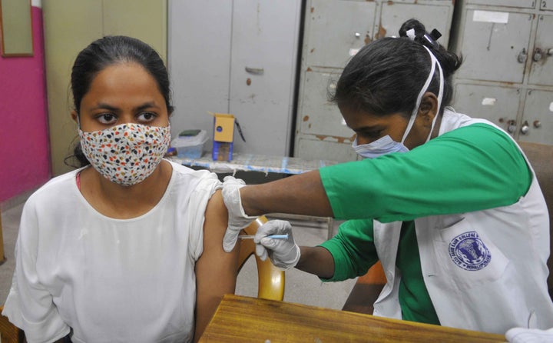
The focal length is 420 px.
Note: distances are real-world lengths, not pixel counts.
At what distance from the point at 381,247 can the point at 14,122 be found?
11.0ft

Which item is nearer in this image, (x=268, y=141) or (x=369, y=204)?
(x=369, y=204)

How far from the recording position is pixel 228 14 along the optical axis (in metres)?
3.61

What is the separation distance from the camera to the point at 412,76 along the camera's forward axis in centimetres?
106

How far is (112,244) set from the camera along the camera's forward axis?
108 cm

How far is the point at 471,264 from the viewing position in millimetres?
1014

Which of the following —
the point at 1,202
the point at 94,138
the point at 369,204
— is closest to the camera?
the point at 369,204

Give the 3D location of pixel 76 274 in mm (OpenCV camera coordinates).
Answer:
(-500, 258, 1052)

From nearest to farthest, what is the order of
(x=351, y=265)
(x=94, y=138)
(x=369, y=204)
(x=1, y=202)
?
(x=369, y=204), (x=94, y=138), (x=351, y=265), (x=1, y=202)

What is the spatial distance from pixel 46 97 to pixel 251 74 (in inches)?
75.6

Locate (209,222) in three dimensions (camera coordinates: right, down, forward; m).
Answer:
(-0.18, 0.14, 1.13)

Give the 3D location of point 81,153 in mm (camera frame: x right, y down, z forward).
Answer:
(-564, -52, 1216)

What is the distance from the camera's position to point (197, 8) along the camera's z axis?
11.8 ft

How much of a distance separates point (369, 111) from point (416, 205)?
30 centimetres

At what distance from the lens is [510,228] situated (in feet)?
3.30

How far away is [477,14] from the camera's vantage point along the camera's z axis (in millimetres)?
3521

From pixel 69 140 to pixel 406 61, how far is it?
3646 mm

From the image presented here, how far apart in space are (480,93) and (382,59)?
10.1ft

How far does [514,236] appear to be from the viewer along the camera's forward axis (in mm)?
1008

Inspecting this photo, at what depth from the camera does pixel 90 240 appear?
3.52 feet

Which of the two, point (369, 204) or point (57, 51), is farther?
point (57, 51)

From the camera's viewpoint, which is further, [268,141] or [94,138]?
[268,141]

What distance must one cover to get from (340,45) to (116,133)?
2.94 metres
